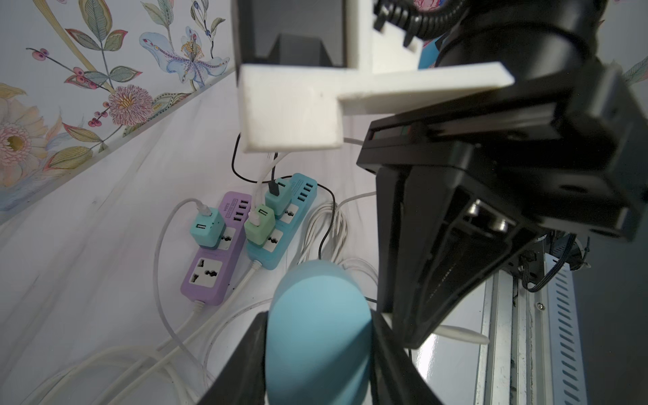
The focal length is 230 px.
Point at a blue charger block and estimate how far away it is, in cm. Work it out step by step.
Location: (318, 332)
Edge pixels: (266, 331), (371, 335)
Size in the image = sqrt((371 - 266)^2 + (335 - 331)^2) = 105 px
Actual size: about 3.6 cm
Distance from the camera = focal length * actual size / size in the image = 230 * 3.6 / 105 = 7.9 cm
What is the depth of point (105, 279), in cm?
31.8
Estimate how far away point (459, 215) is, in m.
0.083
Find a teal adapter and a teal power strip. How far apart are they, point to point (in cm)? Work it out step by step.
Teal adapter: at (208, 228), depth: about 29.4 cm
Teal power strip: at (271, 252), depth: about 32.8 cm
Gap in the image plane: about 8.2 cm
Depth gap = 32.8 - 29.4 = 3.4 cm
Distance = sqrt(gap in the image plane^2 + depth gap^2) = sqrt(8.2^2 + 3.4^2) = 8.9 cm
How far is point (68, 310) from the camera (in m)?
0.296
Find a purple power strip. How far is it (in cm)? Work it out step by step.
Location: (206, 283)
Edge pixels: (199, 300), (240, 193)
Size in the image = sqrt((240 - 199)^2 + (300 - 193)^2) = 115 px
Actual size: about 15.8 cm
Distance from the camera = focal length * actual size / size in the image = 230 * 15.8 / 115 = 31.6 cm
